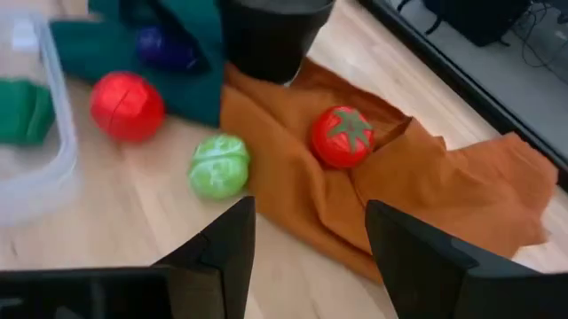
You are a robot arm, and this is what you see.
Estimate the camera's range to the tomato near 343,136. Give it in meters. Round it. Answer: I'd estimate 0.24 meters.
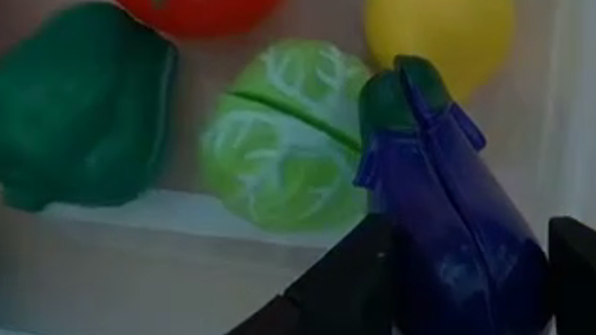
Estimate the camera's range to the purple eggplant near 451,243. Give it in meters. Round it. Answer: I'd estimate 0.09 meters.
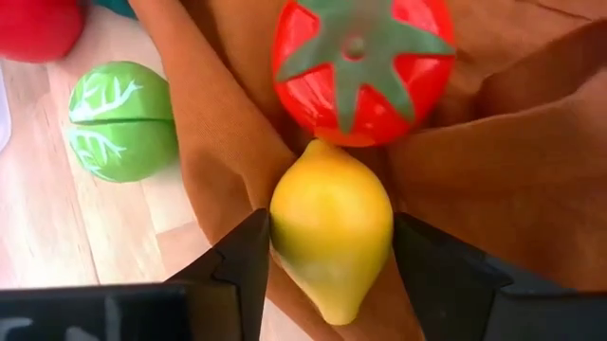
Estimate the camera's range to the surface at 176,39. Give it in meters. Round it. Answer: I'd estimate 0.11 meters.
